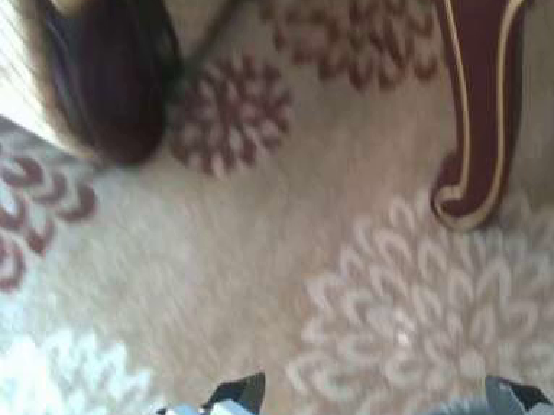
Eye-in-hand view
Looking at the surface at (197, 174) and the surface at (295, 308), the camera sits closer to the surface at (295, 308).
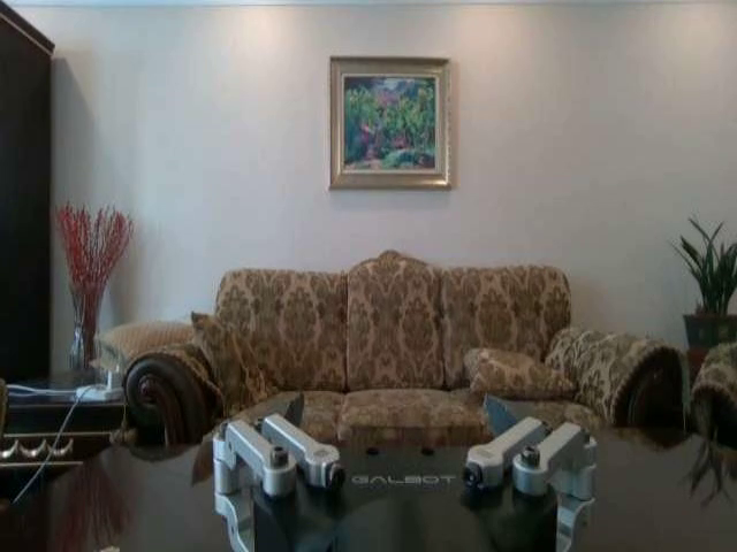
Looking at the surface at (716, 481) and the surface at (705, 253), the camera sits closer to the surface at (716, 481).
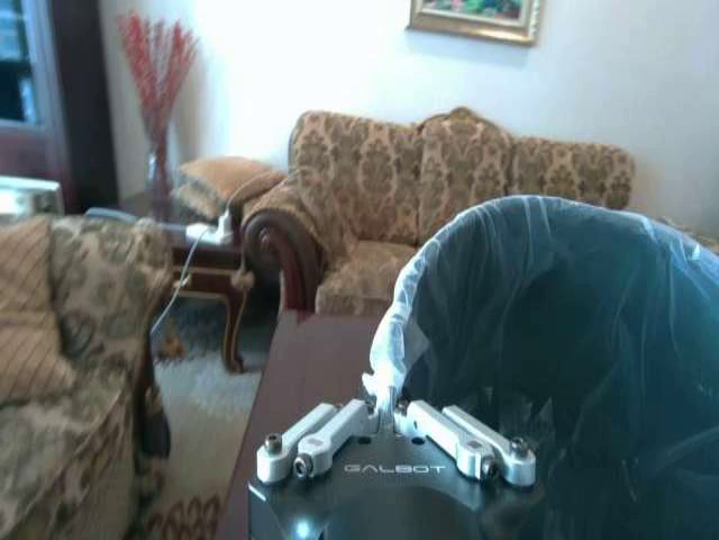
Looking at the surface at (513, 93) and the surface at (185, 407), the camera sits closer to the surface at (185, 407).
